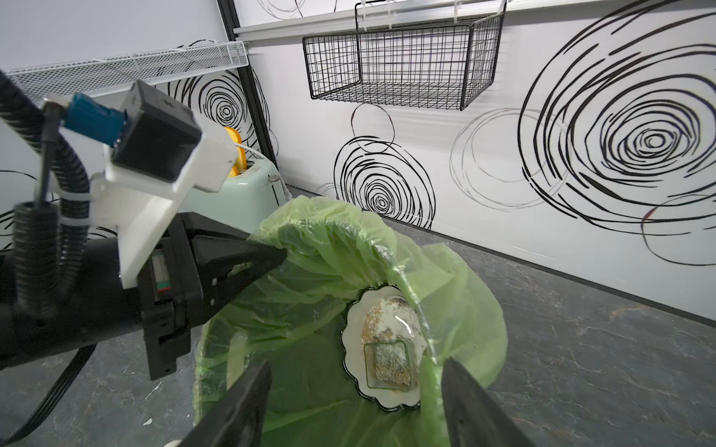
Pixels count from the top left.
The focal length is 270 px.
Prompt: Kindly provide the distance between the spot at <91, 324> and the spot at <491, 412>. I need it in centimeters.
Response: 18.9 cm.

Prompt: Using depth, how far is the spot at <611, 371> from the spot at <101, 414> (centimeters)?
Response: 73.0 cm.

Prompt: What is the depth value of the spot at <101, 414> (centimeters)?
Response: 38.8 cm.

Prompt: What is the range offset of the spot at <611, 371> behind the spot at <91, 324> (centimeters)?
Response: 23.7 cm.

Prompt: Which object lies further away from the lens, the spot at <491, 412> or the spot at <557, 382>?
Response: The spot at <557, 382>.

